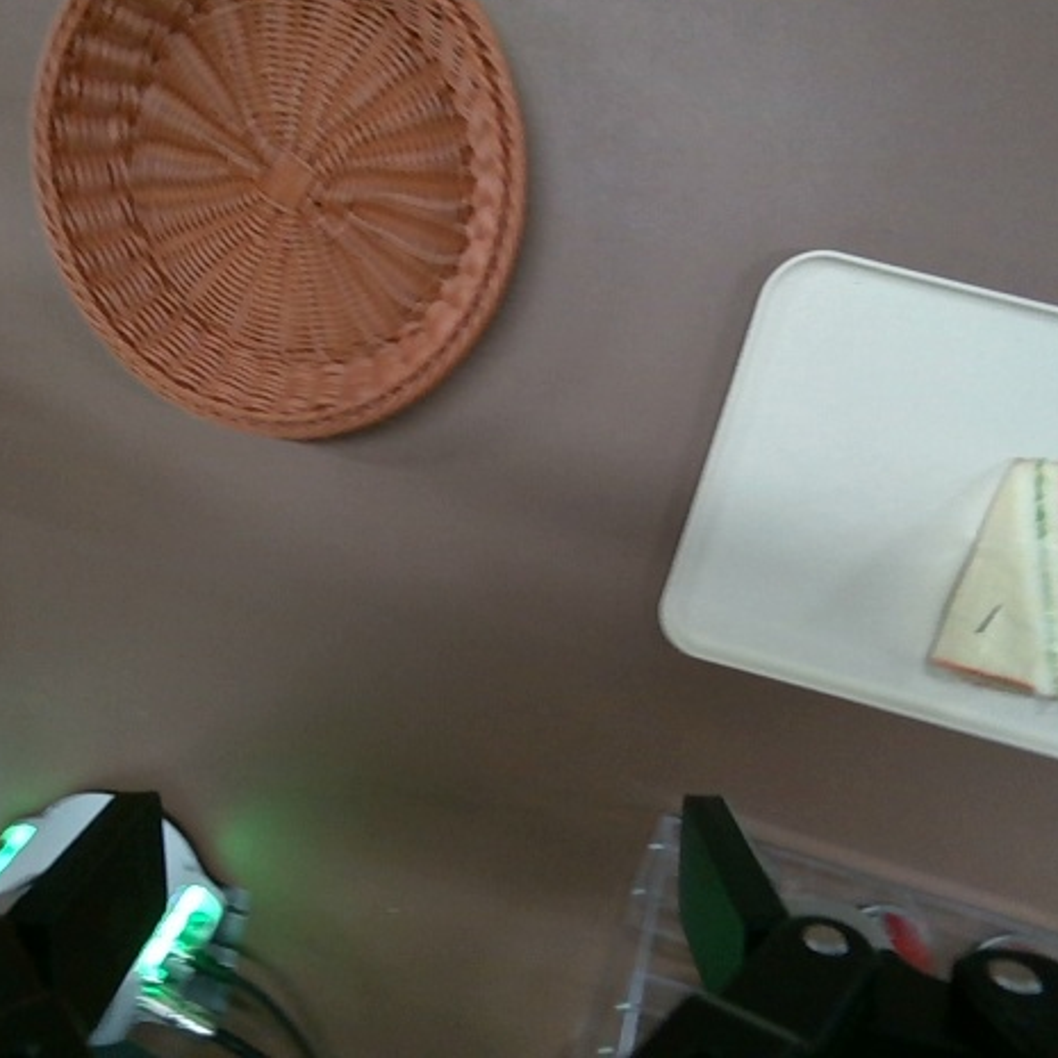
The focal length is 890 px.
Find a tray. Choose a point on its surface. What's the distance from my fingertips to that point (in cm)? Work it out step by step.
Where the fingertips would meet: pixel (429, 806), depth: about 16.3 cm
Tray: pixel (854, 490), depth: about 54.5 cm
Ahead = object depth - fingertip depth = 54.5 - 16.3 = 38.2 cm
Right of the fingertips: about 23.4 cm
Down from the fingertips: about -7.3 cm
Total distance = sqrt(ahead^2 + right^2 + down^2) = sqrt(38.2^2 + 23.4^2 + (-7.3)^2) = 45.4 cm
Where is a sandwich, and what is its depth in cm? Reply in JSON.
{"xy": [1034, 581], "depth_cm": 48.1}
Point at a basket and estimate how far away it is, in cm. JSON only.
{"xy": [283, 189], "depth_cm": 53.4}
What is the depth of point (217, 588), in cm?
63.9
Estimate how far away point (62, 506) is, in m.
0.640
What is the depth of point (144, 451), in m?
0.616
